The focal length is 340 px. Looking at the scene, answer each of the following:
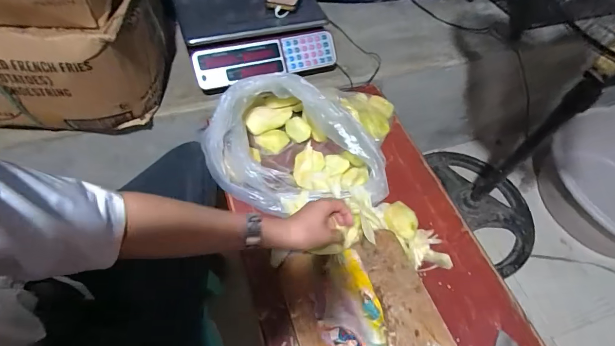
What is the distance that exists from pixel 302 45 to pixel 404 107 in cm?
39.1

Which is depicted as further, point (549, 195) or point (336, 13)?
point (549, 195)

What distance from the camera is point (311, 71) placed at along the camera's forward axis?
2.743 feet

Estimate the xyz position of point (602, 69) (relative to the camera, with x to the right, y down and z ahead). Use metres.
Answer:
(0.544, -0.191, 0.618)

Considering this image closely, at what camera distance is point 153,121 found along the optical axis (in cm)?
76.2

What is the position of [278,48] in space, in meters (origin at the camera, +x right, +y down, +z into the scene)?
(-0.069, -0.297, 0.801)

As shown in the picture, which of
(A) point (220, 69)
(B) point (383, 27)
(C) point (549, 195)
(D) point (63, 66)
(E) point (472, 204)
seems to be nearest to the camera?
(D) point (63, 66)

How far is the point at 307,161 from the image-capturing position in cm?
70.6

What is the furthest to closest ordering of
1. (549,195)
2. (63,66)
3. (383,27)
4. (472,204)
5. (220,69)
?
(549,195) → (472,204) → (383,27) → (220,69) → (63,66)

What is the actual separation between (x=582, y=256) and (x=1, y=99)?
1616 mm

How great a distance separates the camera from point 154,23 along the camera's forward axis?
720mm

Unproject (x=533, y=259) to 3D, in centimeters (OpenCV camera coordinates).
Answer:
(77.0, 29.5, 113.9)

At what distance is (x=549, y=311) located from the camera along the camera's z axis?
1062 millimetres

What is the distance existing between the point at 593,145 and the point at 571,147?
0.223 feet

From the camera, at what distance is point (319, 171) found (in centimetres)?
70.6

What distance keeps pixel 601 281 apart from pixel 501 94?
684 mm

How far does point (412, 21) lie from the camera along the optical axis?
40.86 inches

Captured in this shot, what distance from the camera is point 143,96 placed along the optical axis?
2.295 feet

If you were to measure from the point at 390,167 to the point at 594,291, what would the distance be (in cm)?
88.6

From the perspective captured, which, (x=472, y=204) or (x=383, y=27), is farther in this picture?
(x=472, y=204)

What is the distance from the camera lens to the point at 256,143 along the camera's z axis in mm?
750

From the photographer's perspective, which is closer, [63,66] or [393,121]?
[63,66]

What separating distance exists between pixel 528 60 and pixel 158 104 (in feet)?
3.548
